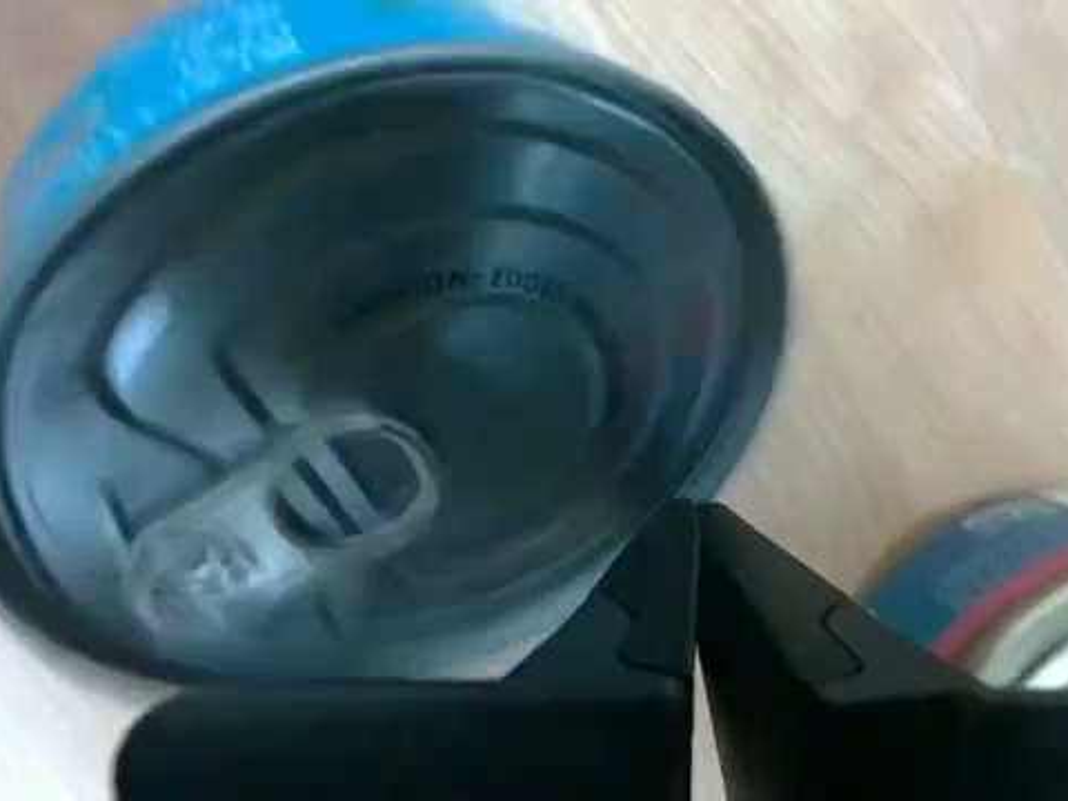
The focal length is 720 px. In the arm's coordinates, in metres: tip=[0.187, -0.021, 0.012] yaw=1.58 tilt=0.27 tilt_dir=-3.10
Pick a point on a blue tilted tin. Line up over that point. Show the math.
Blue tilted tin: at (366, 379)
Going straight down, the gripper lands at: (692, 489)
Gap right in the image ≈ -0.057 m
Gap up in the image ≈ 0.021 m
Image right, in the arm's axes = (cos(yaw), sin(yaw)) = (cos(1.58), sin(1.58)) = (-0.009, 1.000)
Image up, in the arm's axes = (-sin(yaw), cos(yaw)) = (-1.000, -0.009)
Move = gap right * image right + gap up * image up = -0.057 * (-0.009, 1.000) + 0.021 * (-1.000, -0.009) = (-0.020, -0.057) m
Goal = tip + move = (0.187, -0.021) + (-0.020, -0.057) = (0.167, -0.078) m
Length of the move = sqrt((-0.020)^2 + (-0.057)^2) = 0.060 m
Lined up to begin with (within 0.02 m)? 0.060 >= 0.02, so no
